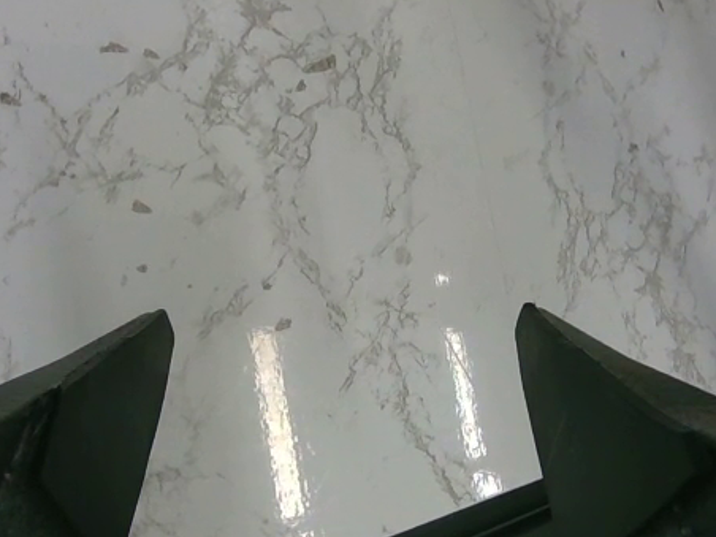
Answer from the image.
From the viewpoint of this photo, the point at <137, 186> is 33.8 centimetres away.
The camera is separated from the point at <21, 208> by 31.2 centimetres.
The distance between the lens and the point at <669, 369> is 50.8 centimetres.
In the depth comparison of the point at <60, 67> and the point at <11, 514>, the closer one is the point at <11, 514>.
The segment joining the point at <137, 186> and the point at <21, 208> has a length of 5.9 centimetres.
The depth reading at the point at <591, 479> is 10.6 centimetres.
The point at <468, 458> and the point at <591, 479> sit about 32.2 centimetres from each other.
